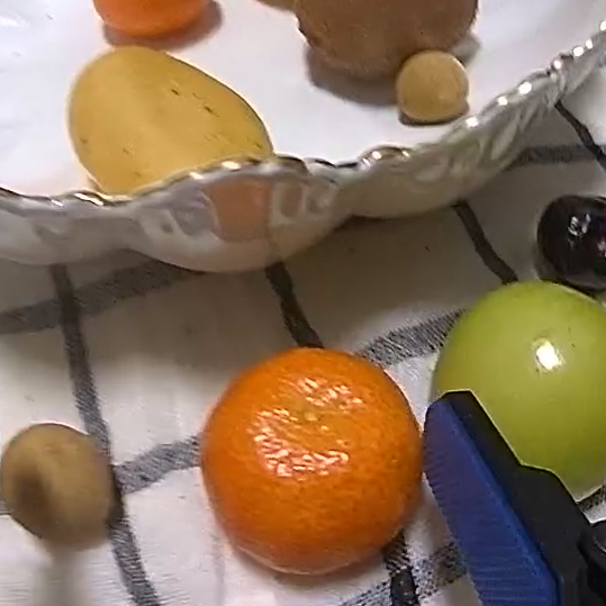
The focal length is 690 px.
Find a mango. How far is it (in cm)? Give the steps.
Location: (168, 119)
Edges: (68, 136), (233, 91)
Apparent size = sqrt((233 - 68)**2 + (136 - 91)**2) = 171 px
Real size ~ 4.6 cm
Distance from the camera = focal length * real size / apparent size = 690 * 4.6 / 171 = 18.6 cm
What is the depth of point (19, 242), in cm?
14.9
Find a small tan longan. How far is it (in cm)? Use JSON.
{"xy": [55, 485], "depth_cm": 13.5}
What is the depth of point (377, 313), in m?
0.180
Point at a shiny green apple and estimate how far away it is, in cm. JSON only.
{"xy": [550, 400], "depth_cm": 11.5}
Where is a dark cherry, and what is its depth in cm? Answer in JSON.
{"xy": [586, 243], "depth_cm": 16.3}
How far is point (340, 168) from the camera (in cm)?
12.8
